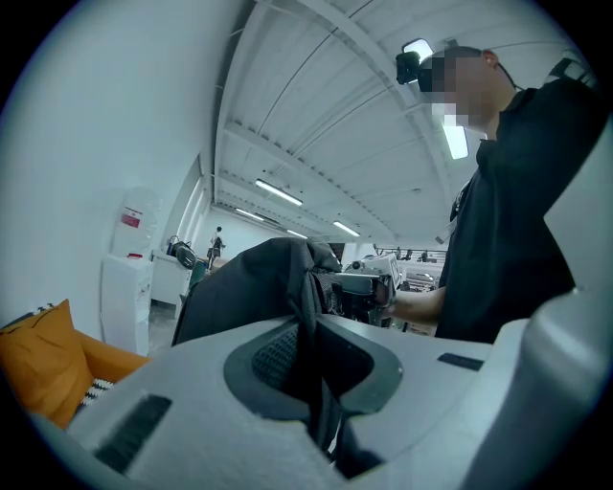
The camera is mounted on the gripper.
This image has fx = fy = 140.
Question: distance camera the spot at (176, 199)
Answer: Its depth is about 1.939 meters.

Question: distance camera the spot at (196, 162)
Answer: Its depth is about 2.106 meters.

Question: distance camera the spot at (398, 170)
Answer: Its depth is about 1.844 meters.

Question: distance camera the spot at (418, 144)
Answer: Its depth is about 1.279 meters.

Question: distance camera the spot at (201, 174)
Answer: Its depth is about 2.677 meters.

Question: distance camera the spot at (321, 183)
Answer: Its depth is about 2.556 meters.

